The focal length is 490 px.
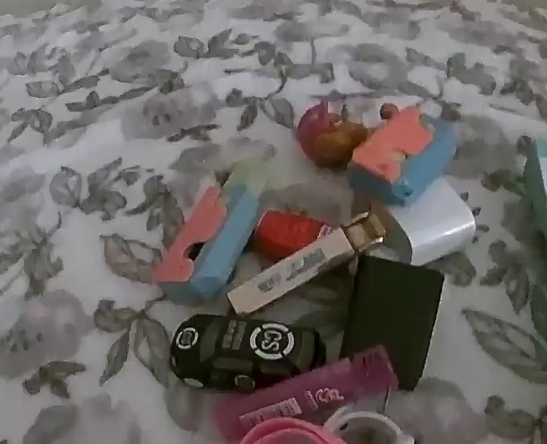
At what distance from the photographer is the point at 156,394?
8.70 inches

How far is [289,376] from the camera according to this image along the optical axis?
0.20 metres

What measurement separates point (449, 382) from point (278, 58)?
0.29 m

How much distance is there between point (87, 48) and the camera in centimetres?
47.5

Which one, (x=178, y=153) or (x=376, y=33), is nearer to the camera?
(x=178, y=153)

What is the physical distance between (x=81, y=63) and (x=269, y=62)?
19.7 cm

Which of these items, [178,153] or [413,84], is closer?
[178,153]

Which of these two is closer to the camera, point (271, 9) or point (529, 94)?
point (529, 94)

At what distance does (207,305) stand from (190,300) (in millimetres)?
10

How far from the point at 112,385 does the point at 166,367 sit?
0.03m

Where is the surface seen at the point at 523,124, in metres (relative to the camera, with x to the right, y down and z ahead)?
(0.176, -0.078, 0.314)

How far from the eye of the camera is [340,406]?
192 mm

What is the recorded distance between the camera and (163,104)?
0.36 metres

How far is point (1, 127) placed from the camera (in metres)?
0.40

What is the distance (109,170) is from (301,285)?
0.573ft

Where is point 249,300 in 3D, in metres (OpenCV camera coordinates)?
(-0.012, 0.037, 0.231)

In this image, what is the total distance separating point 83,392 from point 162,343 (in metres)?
0.05

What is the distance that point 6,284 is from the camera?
277mm

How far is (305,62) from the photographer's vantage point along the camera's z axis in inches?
15.24

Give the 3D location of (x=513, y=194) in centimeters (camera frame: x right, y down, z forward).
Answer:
(15.1, -2.4, 28.5)

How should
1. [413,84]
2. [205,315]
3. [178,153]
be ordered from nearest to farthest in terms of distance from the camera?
[205,315], [178,153], [413,84]

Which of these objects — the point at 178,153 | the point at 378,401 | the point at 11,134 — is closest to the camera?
the point at 378,401

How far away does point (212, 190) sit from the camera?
0.28 metres
